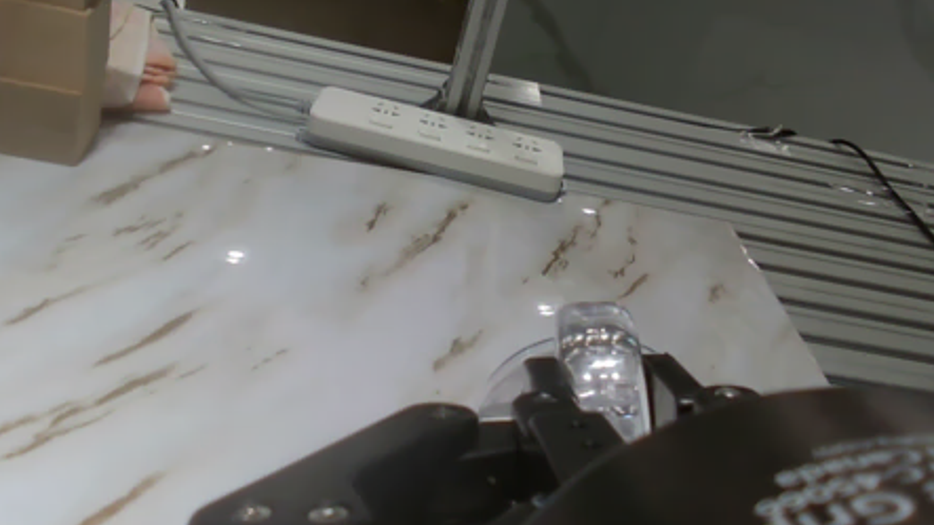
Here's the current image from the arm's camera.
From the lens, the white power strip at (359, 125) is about 31.7 in away.
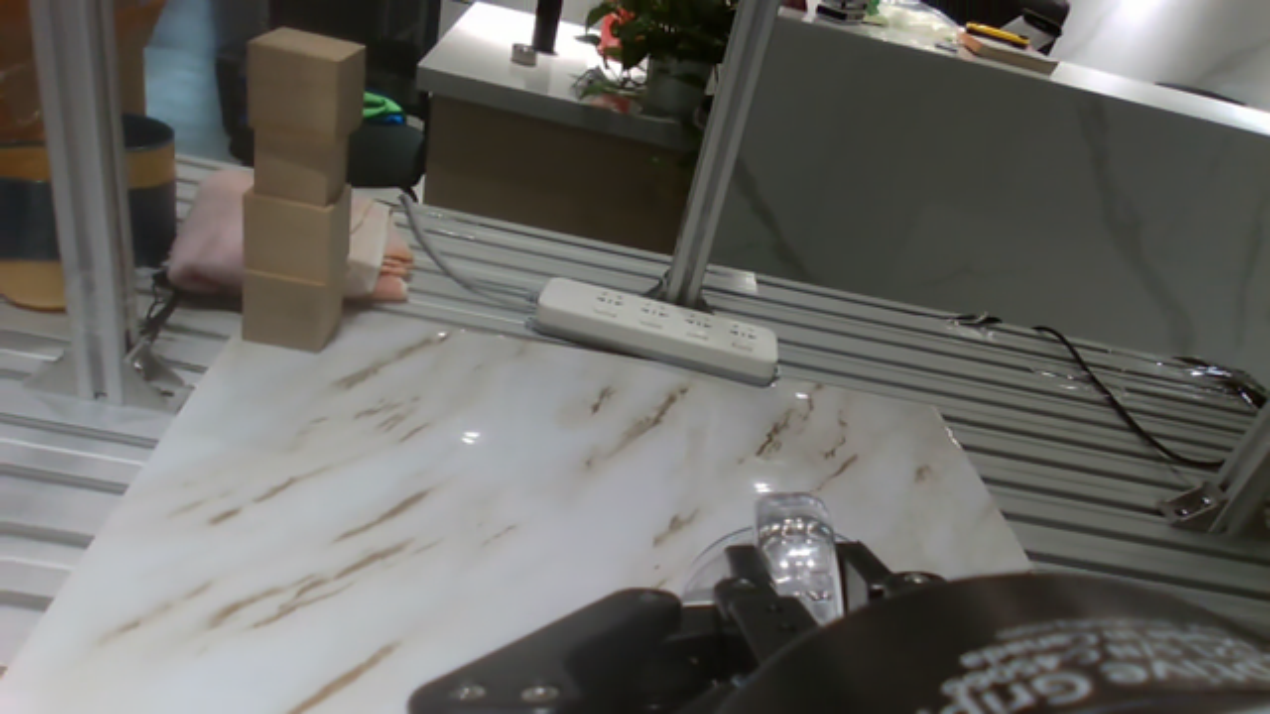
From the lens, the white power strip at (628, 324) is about 31.5 in away.
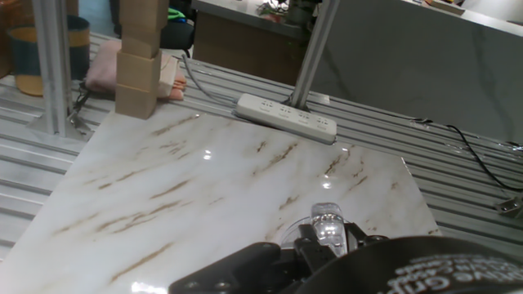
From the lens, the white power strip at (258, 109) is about 30.9 in away.
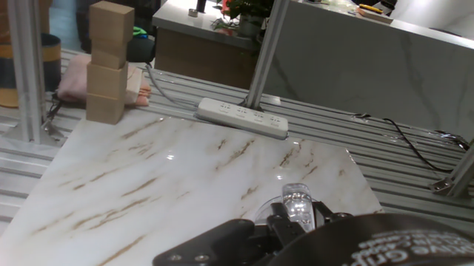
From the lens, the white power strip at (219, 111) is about 31.1 in away.
